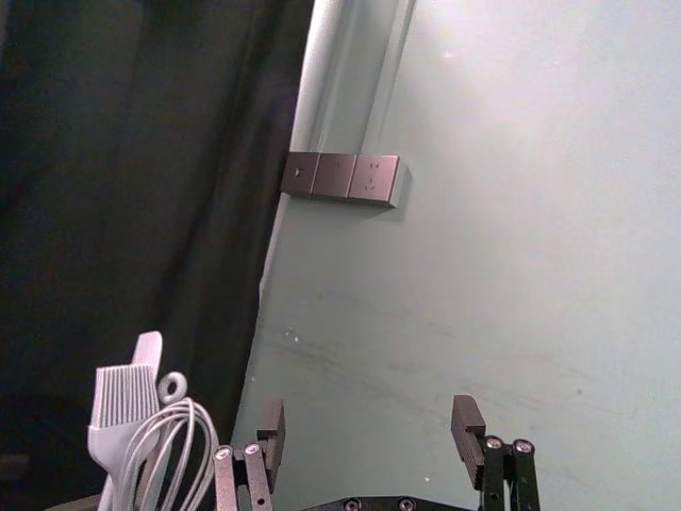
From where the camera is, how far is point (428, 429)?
68.8 centimetres

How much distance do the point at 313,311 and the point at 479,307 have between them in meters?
0.33

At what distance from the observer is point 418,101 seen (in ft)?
2.56

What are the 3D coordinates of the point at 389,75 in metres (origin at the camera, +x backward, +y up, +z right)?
(-0.822, 0.357, 0.099)

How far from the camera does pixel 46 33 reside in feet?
2.06

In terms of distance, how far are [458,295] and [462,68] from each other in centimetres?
40.4

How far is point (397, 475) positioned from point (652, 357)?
1.392ft

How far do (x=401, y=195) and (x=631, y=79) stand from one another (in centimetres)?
38.3

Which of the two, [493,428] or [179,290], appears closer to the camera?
[493,428]

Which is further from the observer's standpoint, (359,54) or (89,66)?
(359,54)

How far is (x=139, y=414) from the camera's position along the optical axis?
23.1cm

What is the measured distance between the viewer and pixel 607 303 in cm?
58.2

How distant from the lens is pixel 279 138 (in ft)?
2.90

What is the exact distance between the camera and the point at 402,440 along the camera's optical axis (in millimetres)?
708

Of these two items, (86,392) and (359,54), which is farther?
(359,54)

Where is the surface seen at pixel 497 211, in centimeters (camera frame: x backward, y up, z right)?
(-68.0, 7.3, 25.6)

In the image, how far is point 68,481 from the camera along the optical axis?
541 millimetres
